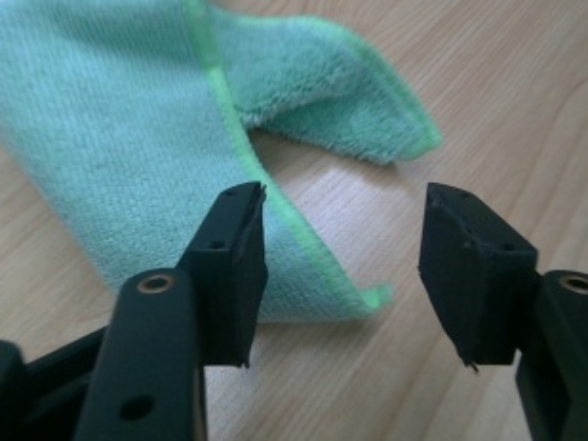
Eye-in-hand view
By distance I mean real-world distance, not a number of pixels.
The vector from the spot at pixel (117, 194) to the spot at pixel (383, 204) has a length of 10 centimetres.
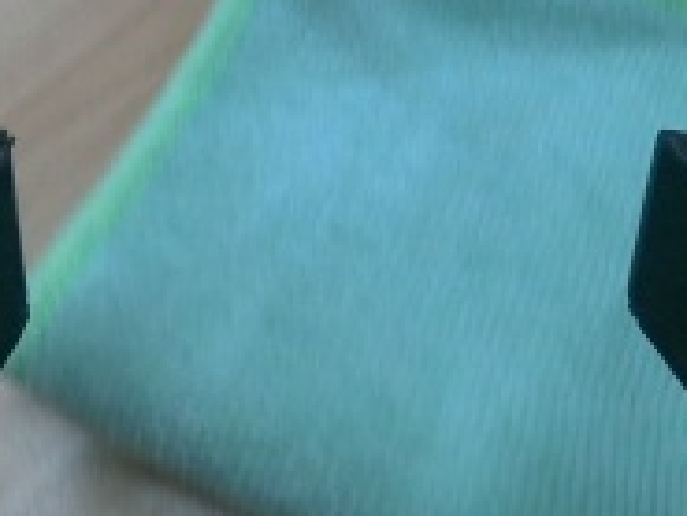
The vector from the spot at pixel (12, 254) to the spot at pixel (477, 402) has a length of 8 centimetres.
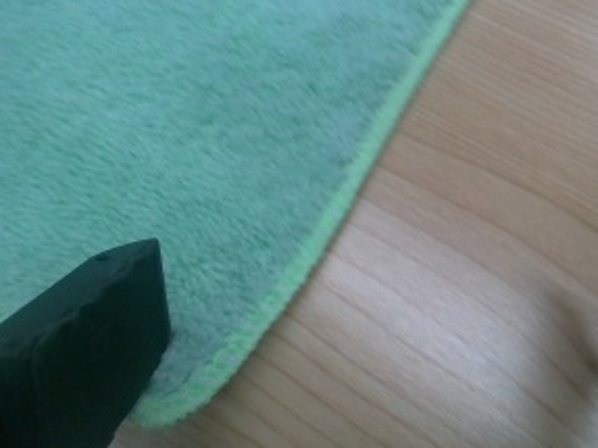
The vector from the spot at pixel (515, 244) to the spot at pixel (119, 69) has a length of 12 centimetres.
